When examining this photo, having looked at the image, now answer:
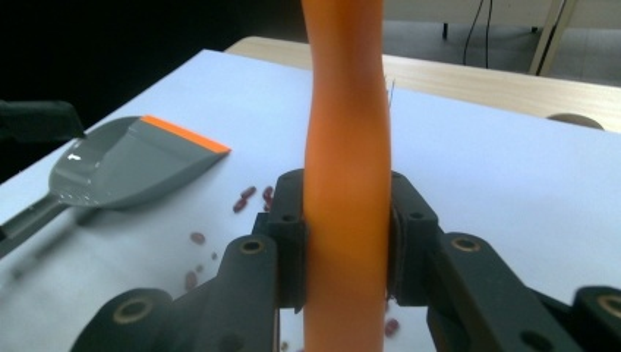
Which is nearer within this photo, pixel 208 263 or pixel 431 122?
pixel 208 263

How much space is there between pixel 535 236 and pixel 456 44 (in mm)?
1659

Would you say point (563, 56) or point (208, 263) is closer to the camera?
point (208, 263)

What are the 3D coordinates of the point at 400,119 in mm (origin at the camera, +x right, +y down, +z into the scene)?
(96, -59, 336)

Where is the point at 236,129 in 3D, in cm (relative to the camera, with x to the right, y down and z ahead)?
(-8.9, -5.5, 38.6)

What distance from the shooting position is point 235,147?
363mm

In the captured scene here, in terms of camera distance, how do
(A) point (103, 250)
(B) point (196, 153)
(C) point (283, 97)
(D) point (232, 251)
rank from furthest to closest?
1. (C) point (283, 97)
2. (B) point (196, 153)
3. (A) point (103, 250)
4. (D) point (232, 251)

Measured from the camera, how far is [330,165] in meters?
0.078

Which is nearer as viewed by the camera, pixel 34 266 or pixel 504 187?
pixel 504 187

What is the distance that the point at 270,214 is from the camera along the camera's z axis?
8.0 cm

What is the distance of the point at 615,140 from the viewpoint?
26.5 cm

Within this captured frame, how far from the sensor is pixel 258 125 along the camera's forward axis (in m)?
0.383

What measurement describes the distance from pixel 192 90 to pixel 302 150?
0.794 ft

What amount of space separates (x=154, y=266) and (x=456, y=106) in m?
0.331

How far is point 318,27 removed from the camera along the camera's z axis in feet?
0.241

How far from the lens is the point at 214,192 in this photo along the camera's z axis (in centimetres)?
32.1

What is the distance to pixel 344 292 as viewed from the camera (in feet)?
0.263

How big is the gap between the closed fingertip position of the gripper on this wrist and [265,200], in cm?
19.3

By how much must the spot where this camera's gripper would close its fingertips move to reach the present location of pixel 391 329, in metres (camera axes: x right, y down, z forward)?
(0.044, 0.092, 0.091)

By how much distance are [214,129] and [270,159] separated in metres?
0.104

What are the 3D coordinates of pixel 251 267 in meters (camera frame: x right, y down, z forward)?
(-0.012, 0.018, 0.063)

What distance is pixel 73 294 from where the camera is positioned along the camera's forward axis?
0.896ft

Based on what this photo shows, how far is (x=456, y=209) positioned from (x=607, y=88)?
0.243 metres

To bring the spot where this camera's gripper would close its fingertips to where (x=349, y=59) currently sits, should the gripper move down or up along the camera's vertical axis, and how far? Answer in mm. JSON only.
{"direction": "up", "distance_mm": 33}

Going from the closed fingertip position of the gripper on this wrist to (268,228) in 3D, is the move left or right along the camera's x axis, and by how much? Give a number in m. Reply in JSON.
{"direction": "left", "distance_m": 0.019}

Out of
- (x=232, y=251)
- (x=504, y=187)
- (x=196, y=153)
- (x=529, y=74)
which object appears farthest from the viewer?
(x=529, y=74)

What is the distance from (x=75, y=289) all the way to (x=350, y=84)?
12.51 inches
